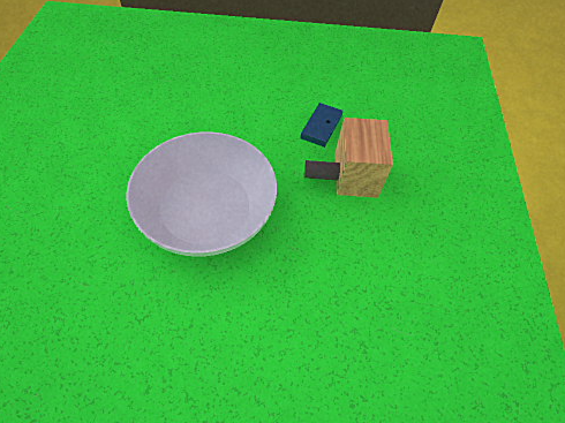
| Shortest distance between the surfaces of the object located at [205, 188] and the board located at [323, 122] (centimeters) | 8.0 |
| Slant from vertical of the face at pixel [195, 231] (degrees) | 90 |
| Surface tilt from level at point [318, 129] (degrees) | 0 |
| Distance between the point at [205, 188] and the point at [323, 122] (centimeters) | 17.1 |
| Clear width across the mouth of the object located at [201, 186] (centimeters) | 14.9 |
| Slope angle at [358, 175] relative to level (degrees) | 90 |
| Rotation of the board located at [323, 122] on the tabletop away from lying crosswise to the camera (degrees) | 65 |
